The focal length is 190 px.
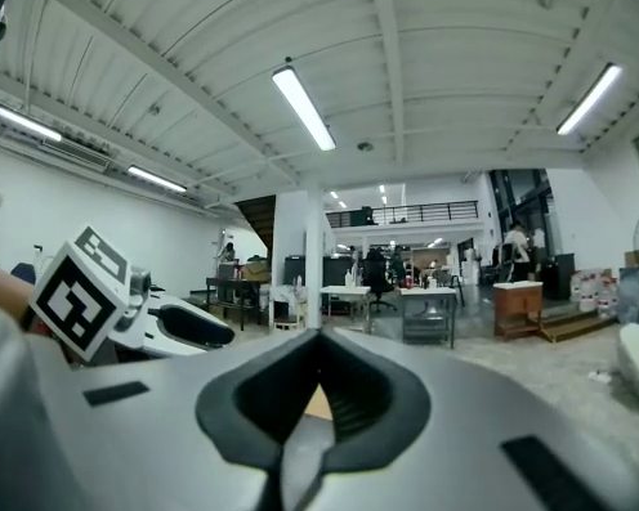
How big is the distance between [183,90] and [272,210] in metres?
3.058

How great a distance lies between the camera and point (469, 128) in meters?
1.856

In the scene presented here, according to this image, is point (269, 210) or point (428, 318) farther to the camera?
point (269, 210)

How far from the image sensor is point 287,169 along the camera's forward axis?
10.319ft

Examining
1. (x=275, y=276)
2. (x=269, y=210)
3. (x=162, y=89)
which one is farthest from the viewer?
(x=269, y=210)

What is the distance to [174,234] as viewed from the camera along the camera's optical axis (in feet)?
13.815

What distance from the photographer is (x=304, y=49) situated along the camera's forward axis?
1.097 metres

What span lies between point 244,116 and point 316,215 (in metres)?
1.917

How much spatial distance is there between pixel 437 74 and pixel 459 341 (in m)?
3.289

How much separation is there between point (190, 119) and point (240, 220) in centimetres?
316.3

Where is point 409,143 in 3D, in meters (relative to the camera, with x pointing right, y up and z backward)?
(1.325, 1.619, -2.404)

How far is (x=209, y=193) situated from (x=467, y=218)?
20.808 ft

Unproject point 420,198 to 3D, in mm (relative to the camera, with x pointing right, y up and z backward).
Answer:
(2661, 1438, -4593)

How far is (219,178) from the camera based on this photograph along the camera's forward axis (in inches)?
140.94

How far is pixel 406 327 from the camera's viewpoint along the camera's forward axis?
2.672m

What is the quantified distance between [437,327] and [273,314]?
8.034 ft

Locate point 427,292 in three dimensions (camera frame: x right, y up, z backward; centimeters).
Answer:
(141.1, -52.0, -238.4)

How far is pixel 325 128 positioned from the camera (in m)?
1.775

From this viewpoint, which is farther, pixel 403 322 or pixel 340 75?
pixel 403 322

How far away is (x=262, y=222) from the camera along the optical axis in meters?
4.507

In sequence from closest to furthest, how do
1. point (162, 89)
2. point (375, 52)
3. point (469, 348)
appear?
point (375, 52) → point (162, 89) → point (469, 348)

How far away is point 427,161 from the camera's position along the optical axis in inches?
106.06

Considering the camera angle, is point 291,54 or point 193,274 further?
point 193,274
